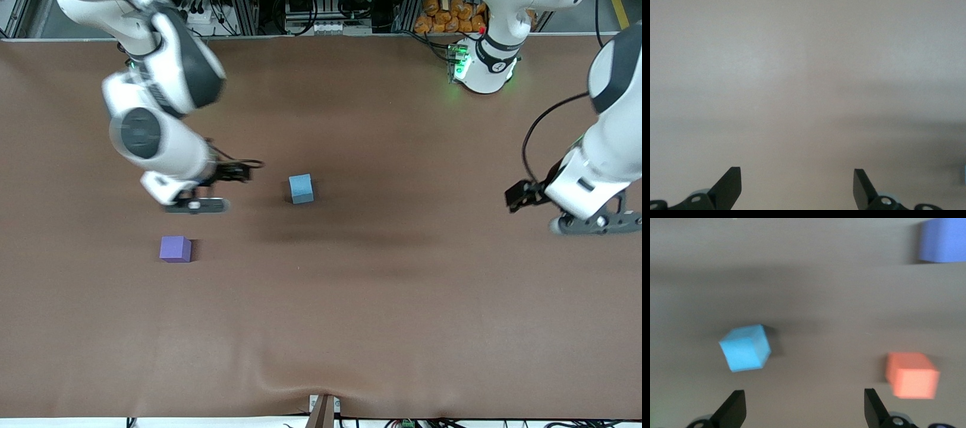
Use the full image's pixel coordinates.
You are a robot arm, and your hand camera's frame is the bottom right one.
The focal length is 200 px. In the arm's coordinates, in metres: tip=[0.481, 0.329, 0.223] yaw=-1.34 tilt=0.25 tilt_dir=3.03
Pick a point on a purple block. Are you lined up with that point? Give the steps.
Purple block: at (952, 238)
Where the gripper would land: (821, 309)
Offset right in the image ≈ 0.180 m
Offset up in the image ≈ 0.121 m
Image right, in the arm's axes = (cos(yaw), sin(yaw)) = (cos(-1.34), sin(-1.34)) = (0.229, -0.973)
Image up, in the arm's axes = (-sin(yaw), cos(yaw)) = (0.973, 0.229)
Move = offset right × image right + offset up × image up = 0.180 × (0.229, -0.973) + 0.121 × (0.973, 0.229) = (0.159, -0.147) m
Target = tip + move = (0.481, 0.329) + (0.159, -0.147) = (0.640, 0.182) m
Distance to move = √(0.159² + (-0.147)²) = 0.217 m
Lined up (within 0.02 m)? 0.217 ≥ 0.02, so no
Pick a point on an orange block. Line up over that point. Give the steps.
Orange block: at (913, 375)
Where the gripper would land: (821, 309)
Offset right in the image ≈ 0.163 m
Offset up in the image ≈ -0.103 m
Image right, in the arm's axes = (cos(yaw), sin(yaw)) = (cos(-1.34), sin(-1.34)) = (0.229, -0.973)
Image up, in the arm's axes = (-sin(yaw), cos(yaw)) = (0.973, 0.229)
Move = offset right × image right + offset up × image up = 0.163 × (0.229, -0.973) + (-0.103) × (0.973, 0.229) = (-0.063, -0.182) m
Target = tip + move = (0.481, 0.329) + (-0.063, -0.182) = (0.418, 0.147) m
Distance to move = √((-0.063)² + (-0.182)²) = 0.193 m
Already lined up (within 0.02 m)? 0.193 ≥ 0.02, so no
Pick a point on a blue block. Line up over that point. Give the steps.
Blue block: at (745, 347)
Where the gripper would land: (821, 309)
Offset right in the image ≈ -0.126 m
Offset up in the image ≈ -0.050 m
Image right, in the arm's axes = (cos(yaw), sin(yaw)) = (cos(-1.34), sin(-1.34)) = (0.229, -0.973)
Image up, in the arm's axes = (-sin(yaw), cos(yaw)) = (0.973, 0.229)
Move = offset right × image right + offset up × image up = -0.126 × (0.229, -0.973) + (-0.050) × (0.973, 0.229) = (-0.078, 0.111) m
Target = tip + move = (0.481, 0.329) + (-0.078, 0.111) = (0.403, 0.440) m
Distance to move = √((-0.078)² + 0.111²) = 0.136 m
Already lined up (within 0.02 m)? 0.136 ≥ 0.02, so no
